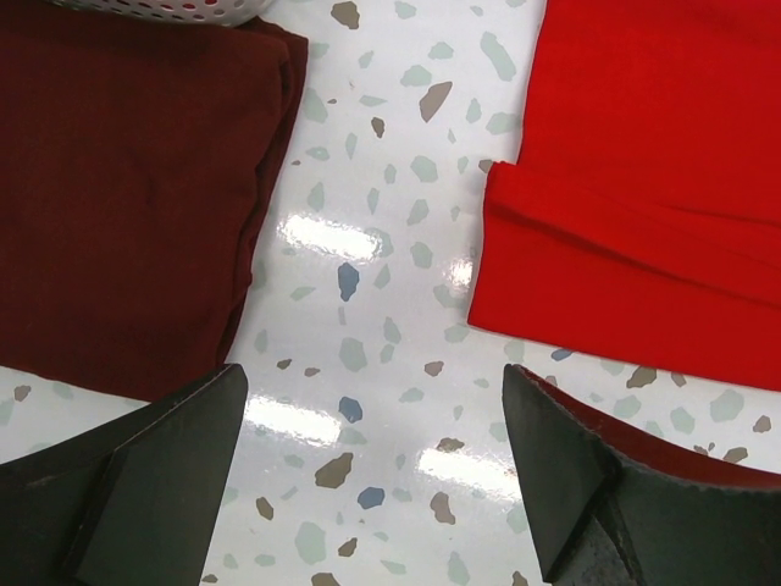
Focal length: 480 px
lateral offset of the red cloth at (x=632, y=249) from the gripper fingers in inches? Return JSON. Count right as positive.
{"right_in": 5.5}

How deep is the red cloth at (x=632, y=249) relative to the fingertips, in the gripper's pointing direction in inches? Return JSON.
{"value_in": 4.5}

